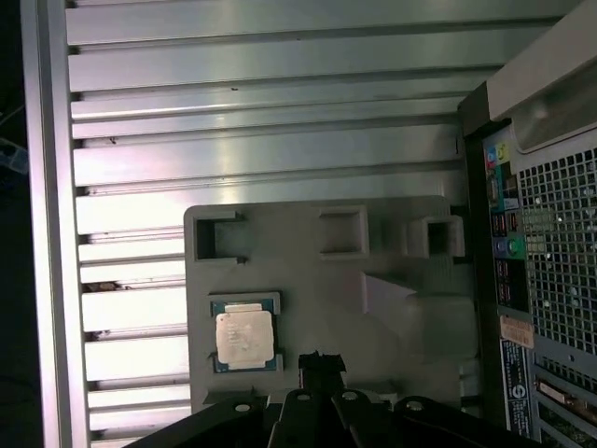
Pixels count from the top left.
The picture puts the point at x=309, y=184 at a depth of 30 centimeters.
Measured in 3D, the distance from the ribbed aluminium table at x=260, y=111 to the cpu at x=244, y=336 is 18 centimeters.
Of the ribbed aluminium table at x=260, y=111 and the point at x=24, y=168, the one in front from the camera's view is the ribbed aluminium table at x=260, y=111.
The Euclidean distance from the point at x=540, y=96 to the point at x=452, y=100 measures 11 centimeters.
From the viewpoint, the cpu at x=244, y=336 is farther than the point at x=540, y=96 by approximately 7 centimeters.
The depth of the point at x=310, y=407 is 10 centimeters.
